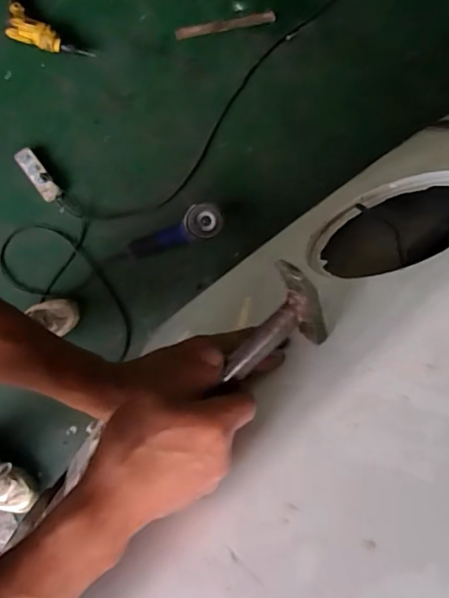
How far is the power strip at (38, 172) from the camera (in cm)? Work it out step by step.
Opposite edges: (19, 150), (56, 201)
Real size ~ 18.7 cm
Size in the image = sqrt((56 - 19)**2 + (201 - 150)**2) = 63 px
Focal length ~ 480 px
Depth = focal length * real size / size in the image = 480 * 18.7 / 63 = 142.5 cm
